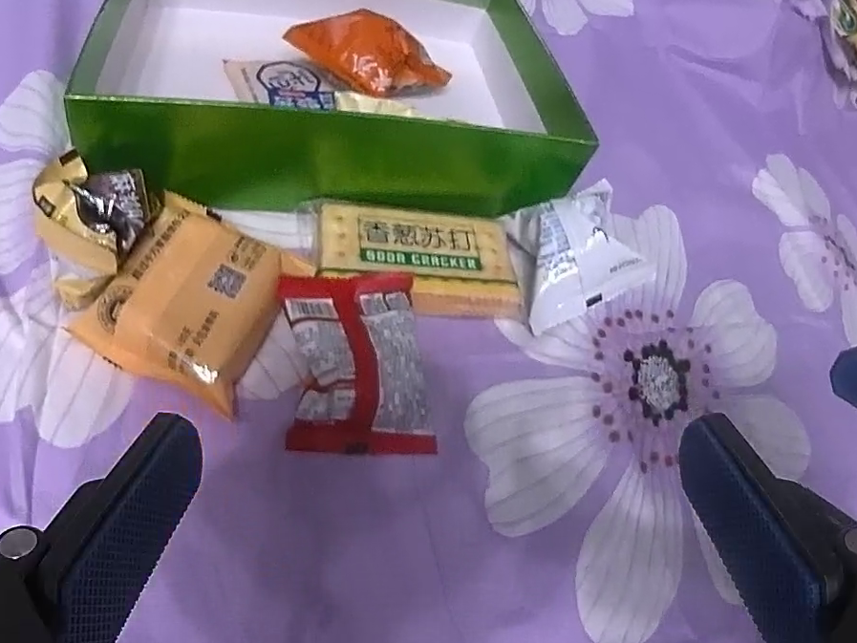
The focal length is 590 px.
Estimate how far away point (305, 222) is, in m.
0.300
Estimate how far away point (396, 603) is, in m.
0.192
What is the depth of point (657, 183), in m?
0.424
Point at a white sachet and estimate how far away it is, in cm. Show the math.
Location: (572, 253)
Edge pixels: (546, 203), (595, 306)
Apparent span = √((595 - 546)² + (306 - 203)²) = 114 px
True span ≈ 5.9 cm
Depth = focal length × true span / apparent span = 590 × 5.9 / 114 = 30.5 cm
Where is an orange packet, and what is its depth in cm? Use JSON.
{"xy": [367, 55], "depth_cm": 33.6}
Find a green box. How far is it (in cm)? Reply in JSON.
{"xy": [314, 160], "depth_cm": 27.3}
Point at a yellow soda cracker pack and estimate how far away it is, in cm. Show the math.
Location: (419, 253)
Edge pixels: (316, 250), (514, 273)
Apparent span = √((514 - 316)² + (273 - 250)²) = 199 px
True span ≈ 10.1 cm
Depth = focal length × true span / apparent span = 590 × 10.1 / 199 = 29.9 cm
